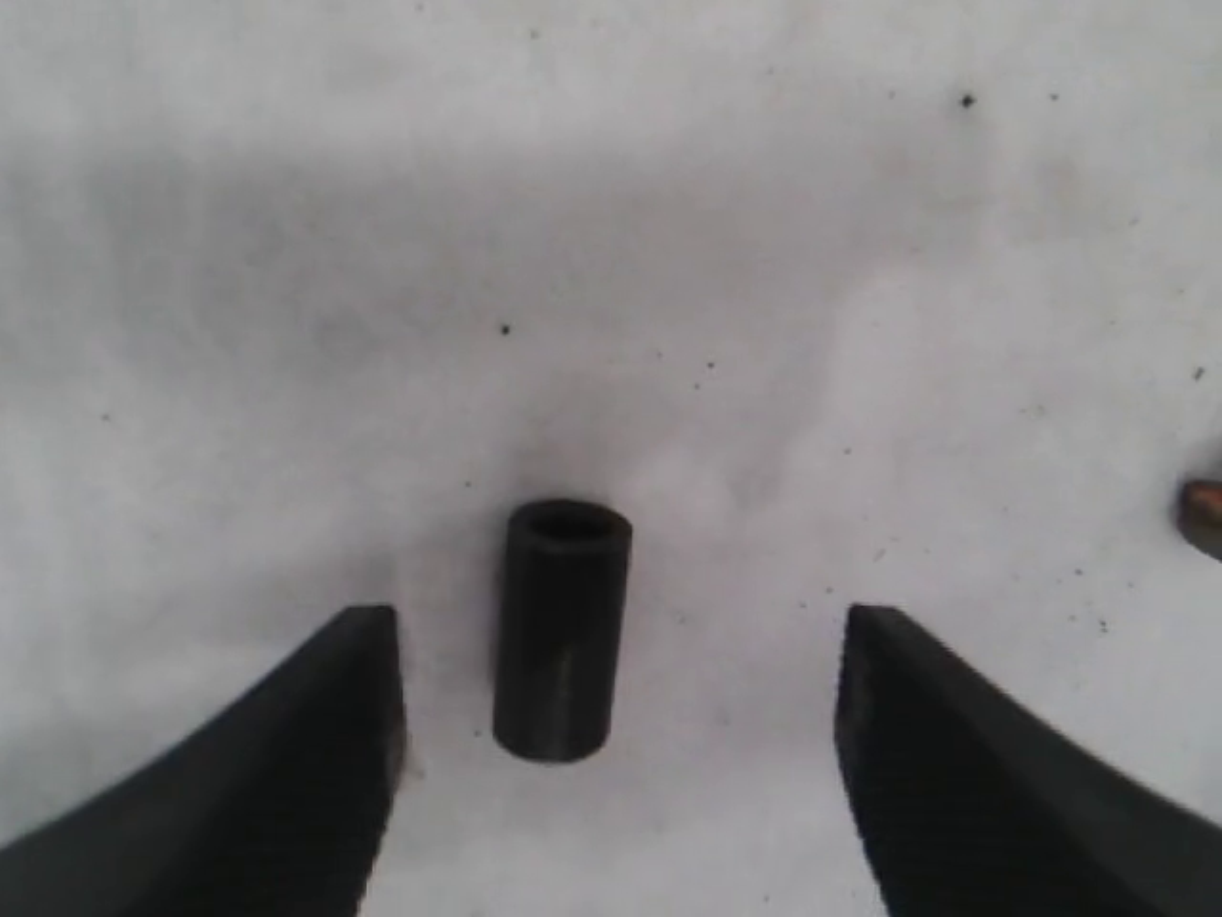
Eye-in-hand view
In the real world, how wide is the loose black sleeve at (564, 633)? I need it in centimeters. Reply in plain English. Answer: For the loose black sleeve at (564, 633), the width is 1.8 centimeters.
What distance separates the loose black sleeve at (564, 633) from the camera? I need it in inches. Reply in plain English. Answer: The estimated depth of the loose black sleeve at (564, 633) from the camera is 5.0 inches.
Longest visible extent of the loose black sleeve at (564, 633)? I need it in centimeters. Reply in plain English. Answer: The span of the loose black sleeve at (564, 633) along its longest direction is 3.7 centimeters.
